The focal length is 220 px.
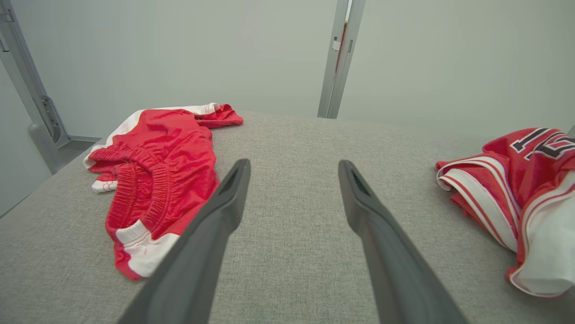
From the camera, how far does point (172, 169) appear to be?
22.8 cm

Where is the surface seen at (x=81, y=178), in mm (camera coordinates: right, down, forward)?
(-256, 30, 261)

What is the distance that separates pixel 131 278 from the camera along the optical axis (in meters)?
0.17

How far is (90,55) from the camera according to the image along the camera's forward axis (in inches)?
26.97

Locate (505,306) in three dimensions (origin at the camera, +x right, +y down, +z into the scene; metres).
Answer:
(0.191, 0.133, 0.177)

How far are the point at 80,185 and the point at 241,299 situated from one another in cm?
23.9

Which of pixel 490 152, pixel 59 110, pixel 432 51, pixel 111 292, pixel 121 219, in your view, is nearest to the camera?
pixel 111 292

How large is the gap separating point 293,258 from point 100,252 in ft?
0.56

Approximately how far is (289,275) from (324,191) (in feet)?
0.36

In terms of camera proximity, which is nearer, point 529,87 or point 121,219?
point 121,219

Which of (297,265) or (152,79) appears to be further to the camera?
(152,79)

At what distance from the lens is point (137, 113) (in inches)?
14.91

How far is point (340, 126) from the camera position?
0.44 m

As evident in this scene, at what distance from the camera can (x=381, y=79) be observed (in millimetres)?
722

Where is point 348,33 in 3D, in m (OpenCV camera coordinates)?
(0.184, -0.362, 0.649)

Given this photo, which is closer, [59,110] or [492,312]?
[492,312]

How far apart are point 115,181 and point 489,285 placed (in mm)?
399

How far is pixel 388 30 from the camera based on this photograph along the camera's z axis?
0.64m

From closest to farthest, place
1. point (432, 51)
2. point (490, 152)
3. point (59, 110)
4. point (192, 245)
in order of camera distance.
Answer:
point (192, 245)
point (490, 152)
point (432, 51)
point (59, 110)

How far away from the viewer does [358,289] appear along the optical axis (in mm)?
180

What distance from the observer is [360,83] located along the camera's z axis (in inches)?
28.76

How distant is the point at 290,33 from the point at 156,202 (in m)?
0.62

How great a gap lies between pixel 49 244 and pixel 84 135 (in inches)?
35.80
